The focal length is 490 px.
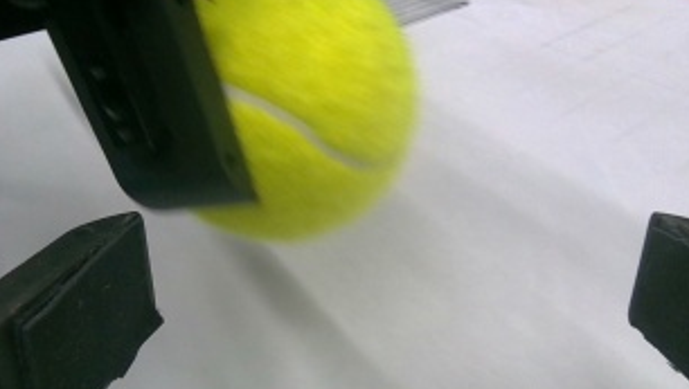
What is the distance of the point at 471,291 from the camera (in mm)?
165

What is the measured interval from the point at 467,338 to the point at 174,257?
0.360ft

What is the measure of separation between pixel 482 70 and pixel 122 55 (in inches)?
9.86

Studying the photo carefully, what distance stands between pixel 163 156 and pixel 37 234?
0.493ft

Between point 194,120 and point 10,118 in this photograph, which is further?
point 10,118

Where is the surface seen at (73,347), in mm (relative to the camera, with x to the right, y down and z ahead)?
(-37, 21, 66)

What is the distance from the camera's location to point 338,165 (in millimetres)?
91

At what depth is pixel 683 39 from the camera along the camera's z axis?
1.019ft

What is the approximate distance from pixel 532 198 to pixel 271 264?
0.11 meters

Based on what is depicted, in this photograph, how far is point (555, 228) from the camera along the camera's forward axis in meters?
0.19

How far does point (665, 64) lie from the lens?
0.29 meters

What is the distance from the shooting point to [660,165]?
0.21m

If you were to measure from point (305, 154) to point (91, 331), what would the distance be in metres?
0.04

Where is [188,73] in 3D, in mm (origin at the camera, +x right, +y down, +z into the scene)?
(-24, -18, 76)

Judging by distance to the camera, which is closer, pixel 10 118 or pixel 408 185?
pixel 408 185

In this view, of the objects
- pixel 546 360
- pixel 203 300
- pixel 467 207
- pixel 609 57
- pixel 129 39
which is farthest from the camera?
pixel 609 57

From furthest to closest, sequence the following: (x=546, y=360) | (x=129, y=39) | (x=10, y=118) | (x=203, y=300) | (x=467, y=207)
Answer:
1. (x=10, y=118)
2. (x=467, y=207)
3. (x=203, y=300)
4. (x=546, y=360)
5. (x=129, y=39)

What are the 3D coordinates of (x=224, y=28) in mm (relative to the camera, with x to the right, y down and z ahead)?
(-21, -29, 86)

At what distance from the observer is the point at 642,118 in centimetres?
24.3

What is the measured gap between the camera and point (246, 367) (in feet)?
0.48

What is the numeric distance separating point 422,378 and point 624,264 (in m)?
0.09

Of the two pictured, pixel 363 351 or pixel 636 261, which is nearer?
pixel 363 351

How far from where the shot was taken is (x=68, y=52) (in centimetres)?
7.7
